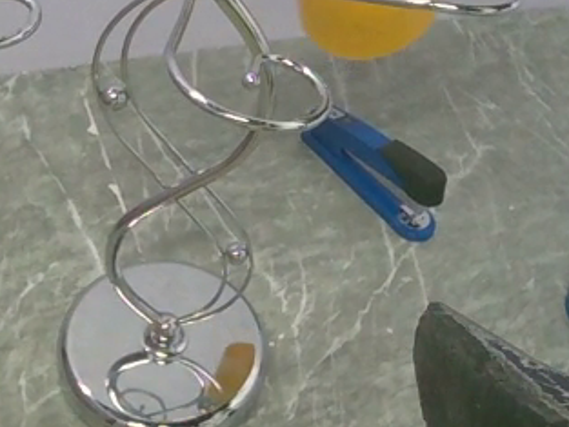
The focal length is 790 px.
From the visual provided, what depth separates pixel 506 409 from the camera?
0.10 meters

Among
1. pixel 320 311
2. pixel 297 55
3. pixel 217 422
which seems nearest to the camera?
pixel 217 422

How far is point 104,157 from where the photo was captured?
669mm

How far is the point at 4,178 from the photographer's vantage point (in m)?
0.64

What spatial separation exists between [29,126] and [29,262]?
0.15m

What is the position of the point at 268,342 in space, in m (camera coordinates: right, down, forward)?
(-0.013, 0.095, 0.576)

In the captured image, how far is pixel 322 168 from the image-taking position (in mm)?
708

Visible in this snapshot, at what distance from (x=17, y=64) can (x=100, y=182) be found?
0.17 metres

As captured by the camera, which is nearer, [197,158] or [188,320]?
[188,320]

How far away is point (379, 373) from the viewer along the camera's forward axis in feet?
1.89

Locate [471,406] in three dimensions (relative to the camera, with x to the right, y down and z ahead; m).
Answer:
(0.027, 0.028, 0.116)

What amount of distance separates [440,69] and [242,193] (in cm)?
29.2

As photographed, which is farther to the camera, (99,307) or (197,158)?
(197,158)

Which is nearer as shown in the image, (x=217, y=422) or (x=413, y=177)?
(x=217, y=422)

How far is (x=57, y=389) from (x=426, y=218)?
0.33 m

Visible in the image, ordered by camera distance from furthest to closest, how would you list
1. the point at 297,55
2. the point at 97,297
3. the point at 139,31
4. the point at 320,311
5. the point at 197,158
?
the point at 297,55, the point at 139,31, the point at 197,158, the point at 320,311, the point at 97,297

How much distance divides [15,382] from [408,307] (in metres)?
0.30

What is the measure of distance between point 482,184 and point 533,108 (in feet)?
0.46

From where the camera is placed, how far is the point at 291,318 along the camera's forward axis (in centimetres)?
59.4

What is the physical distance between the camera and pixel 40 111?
69.4 centimetres

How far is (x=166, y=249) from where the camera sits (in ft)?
2.02

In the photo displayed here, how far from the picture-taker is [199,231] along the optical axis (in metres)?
0.64

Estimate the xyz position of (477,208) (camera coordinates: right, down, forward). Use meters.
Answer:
(0.168, -0.005, 0.707)
